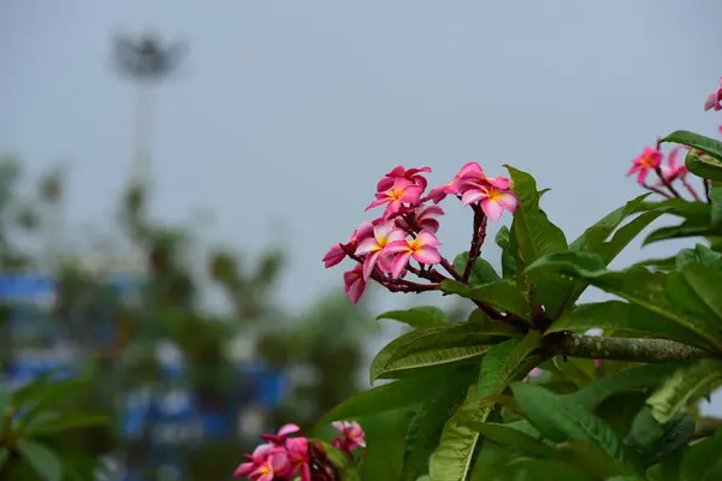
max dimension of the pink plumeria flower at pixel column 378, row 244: 0.2 ft.
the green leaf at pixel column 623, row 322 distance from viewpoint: 5.0 ft.
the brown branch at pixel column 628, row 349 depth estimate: 5.2 ft.
